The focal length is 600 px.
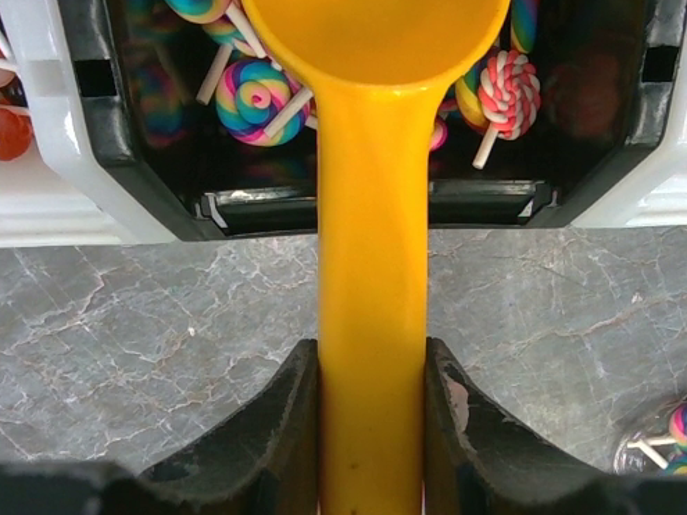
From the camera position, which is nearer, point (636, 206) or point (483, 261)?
point (636, 206)

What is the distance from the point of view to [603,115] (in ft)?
0.44

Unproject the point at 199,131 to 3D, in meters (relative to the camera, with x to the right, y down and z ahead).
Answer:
(-0.041, -0.036, 0.177)

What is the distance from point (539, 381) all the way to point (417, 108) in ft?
0.54

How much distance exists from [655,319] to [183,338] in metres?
0.19

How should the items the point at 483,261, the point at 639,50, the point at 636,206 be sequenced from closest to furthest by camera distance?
the point at 639,50 → the point at 636,206 → the point at 483,261

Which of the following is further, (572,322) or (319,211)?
(572,322)

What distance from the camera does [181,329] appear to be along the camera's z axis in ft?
0.77

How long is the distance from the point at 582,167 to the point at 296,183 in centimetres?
7.5

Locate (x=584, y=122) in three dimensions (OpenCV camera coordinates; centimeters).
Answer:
(5.9, -3.3, 14.4)

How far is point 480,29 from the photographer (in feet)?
0.40

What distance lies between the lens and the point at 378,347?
118 mm

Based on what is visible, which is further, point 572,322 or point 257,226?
point 572,322

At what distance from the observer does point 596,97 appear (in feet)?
0.45

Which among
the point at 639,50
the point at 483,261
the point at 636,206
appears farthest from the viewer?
the point at 483,261

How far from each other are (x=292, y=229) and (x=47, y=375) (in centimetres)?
13.5

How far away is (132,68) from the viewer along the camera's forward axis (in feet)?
0.45

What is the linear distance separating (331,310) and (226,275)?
0.369 ft

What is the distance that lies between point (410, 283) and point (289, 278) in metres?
0.11

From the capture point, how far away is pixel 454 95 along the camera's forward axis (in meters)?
0.17

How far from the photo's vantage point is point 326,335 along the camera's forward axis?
4.73 inches

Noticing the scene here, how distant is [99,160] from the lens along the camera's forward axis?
138 millimetres

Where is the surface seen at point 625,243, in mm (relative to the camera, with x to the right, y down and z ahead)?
(106, -5, 219)
